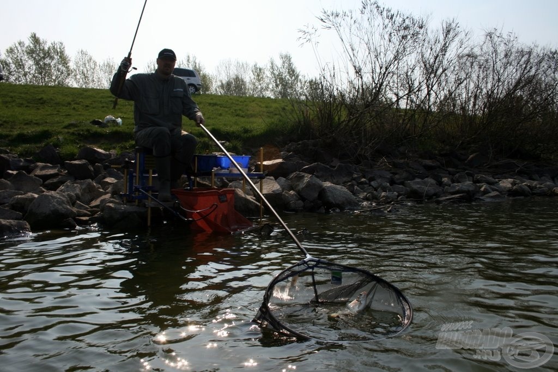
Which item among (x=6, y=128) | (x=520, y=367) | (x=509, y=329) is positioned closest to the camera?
(x=520, y=367)

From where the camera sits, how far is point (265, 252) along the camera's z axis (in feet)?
19.9

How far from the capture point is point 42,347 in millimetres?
3311

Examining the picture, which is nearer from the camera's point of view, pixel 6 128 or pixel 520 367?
pixel 520 367

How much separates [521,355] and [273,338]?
4.87 ft

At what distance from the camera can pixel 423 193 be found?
1172cm

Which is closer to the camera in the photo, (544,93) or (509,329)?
(509,329)

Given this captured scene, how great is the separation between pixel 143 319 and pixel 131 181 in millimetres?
4856

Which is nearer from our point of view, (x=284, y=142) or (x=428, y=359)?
(x=428, y=359)

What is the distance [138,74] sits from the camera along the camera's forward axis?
25.9ft

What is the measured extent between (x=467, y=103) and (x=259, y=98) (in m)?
11.3

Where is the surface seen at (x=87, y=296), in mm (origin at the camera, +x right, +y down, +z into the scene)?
(-1575, 910, 4367)

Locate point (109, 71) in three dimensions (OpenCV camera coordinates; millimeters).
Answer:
(-14485, -9797, 45469)

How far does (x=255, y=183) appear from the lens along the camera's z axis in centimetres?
996

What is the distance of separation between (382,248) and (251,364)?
11.8 feet

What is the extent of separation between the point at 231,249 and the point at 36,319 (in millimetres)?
2749

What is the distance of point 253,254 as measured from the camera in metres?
5.96

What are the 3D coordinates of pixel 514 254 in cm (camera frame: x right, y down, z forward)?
(259, 76, 585)

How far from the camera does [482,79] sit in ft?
53.2

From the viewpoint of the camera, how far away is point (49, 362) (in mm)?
3084

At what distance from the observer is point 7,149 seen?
1224 centimetres

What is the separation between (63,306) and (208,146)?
9.52 meters

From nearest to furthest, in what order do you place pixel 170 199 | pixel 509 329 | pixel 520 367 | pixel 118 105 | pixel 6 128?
pixel 520 367, pixel 509 329, pixel 170 199, pixel 6 128, pixel 118 105
